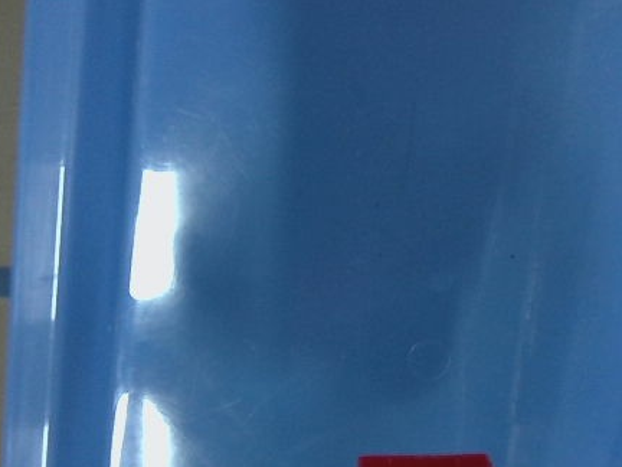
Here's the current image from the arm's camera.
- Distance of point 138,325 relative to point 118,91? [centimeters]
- ~7.4 cm
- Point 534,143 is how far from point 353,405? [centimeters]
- ~11.2 cm
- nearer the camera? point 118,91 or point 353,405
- point 118,91
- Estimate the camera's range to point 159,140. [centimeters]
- ~21.6 cm
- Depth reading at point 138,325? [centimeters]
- ~22.4 cm
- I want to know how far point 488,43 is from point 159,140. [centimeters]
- ~11.2 cm
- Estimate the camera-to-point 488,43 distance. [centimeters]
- ~22.2 cm
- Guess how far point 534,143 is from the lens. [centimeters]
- ~22.7 cm
